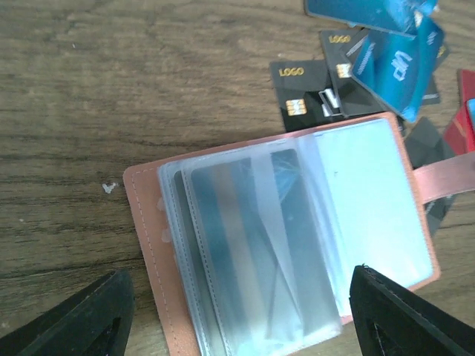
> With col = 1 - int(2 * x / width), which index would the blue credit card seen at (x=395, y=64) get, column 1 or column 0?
column 0
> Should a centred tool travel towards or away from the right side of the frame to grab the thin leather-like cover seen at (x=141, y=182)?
away from
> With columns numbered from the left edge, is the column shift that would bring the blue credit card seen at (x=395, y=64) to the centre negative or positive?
negative
